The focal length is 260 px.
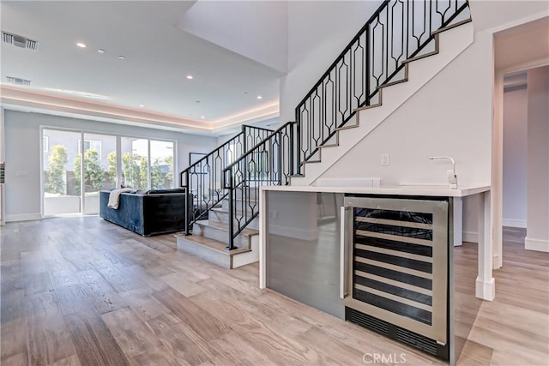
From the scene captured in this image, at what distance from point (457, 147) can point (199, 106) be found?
6443 millimetres

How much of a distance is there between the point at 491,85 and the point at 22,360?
3898 millimetres

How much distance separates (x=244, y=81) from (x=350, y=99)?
8.02 ft

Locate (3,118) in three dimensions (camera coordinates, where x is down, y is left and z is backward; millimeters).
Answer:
(-1560, 6562, -6285)

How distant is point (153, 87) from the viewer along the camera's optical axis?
5.63 meters

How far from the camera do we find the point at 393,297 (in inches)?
63.6

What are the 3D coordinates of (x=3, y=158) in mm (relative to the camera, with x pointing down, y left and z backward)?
(-603, 6583, -6285)

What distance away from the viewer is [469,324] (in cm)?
175

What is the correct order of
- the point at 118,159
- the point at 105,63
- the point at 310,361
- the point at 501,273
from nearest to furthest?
the point at 310,361 < the point at 501,273 < the point at 105,63 < the point at 118,159

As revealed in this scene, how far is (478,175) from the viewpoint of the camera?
2330 mm

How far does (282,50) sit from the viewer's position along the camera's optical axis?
4801 millimetres

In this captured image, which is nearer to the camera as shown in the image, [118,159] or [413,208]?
[413,208]

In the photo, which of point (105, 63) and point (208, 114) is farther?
point (208, 114)

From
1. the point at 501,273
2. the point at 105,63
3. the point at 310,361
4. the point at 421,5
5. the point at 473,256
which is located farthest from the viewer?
the point at 105,63

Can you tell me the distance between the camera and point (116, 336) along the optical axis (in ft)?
5.56

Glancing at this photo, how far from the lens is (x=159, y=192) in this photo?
501 centimetres

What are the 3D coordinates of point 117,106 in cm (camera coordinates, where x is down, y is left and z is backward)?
(-217, 445, -738)

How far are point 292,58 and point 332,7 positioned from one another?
1.02 m

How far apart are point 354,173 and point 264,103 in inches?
178

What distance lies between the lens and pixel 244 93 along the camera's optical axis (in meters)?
6.00

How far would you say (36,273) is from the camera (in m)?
2.86

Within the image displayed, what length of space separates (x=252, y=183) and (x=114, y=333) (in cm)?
543

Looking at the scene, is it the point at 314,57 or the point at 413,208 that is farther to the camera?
the point at 314,57
